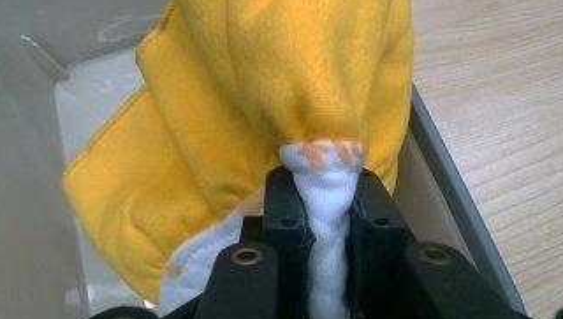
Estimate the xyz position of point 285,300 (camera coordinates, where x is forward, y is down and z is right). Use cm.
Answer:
(7.9, 3.0, 0.1)

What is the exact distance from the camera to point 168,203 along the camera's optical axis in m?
0.138

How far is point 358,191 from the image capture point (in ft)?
0.291

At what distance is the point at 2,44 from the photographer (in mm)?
212

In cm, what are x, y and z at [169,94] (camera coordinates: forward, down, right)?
(12.8, -2.2, -3.7)

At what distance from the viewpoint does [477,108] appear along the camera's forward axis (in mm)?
254

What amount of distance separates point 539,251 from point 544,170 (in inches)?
2.06

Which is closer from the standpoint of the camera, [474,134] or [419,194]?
[419,194]

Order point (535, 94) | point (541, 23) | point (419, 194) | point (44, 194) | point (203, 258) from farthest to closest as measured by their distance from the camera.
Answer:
point (541, 23)
point (535, 94)
point (44, 194)
point (419, 194)
point (203, 258)

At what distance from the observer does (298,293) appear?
0.079 metres

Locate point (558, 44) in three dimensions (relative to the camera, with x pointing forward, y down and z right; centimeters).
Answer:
(27.2, -8.1, 19.6)

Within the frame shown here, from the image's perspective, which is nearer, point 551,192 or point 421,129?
point 421,129

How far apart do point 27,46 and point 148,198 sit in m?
0.154

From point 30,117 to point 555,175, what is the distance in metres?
0.320

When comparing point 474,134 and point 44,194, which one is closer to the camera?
point 44,194

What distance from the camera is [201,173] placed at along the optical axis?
12.2 centimetres

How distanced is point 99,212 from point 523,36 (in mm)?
297

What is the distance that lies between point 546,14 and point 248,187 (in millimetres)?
286

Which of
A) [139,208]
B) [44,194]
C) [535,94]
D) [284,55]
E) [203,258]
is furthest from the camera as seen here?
[535,94]

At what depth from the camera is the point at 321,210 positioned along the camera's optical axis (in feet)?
0.278

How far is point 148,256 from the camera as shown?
146 millimetres

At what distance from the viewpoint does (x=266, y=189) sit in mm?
90

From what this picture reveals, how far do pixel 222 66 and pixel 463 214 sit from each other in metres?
0.108
